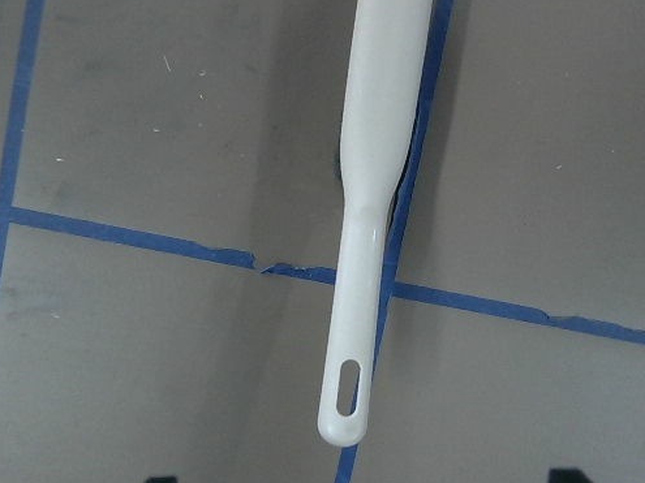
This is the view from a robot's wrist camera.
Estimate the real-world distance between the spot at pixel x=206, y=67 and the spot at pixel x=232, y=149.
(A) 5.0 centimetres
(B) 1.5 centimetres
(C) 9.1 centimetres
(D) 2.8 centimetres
(A)

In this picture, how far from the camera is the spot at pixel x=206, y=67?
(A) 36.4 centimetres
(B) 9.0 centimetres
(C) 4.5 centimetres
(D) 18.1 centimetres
(A)

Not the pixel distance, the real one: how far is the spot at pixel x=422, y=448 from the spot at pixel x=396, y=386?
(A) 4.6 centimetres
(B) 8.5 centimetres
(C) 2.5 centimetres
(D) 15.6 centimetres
(A)

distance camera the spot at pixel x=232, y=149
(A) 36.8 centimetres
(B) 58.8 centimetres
(A)

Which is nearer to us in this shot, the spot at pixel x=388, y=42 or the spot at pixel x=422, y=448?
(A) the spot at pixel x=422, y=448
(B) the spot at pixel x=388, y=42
(B)

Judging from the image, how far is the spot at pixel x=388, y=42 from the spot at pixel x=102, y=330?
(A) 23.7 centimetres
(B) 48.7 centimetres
(A)

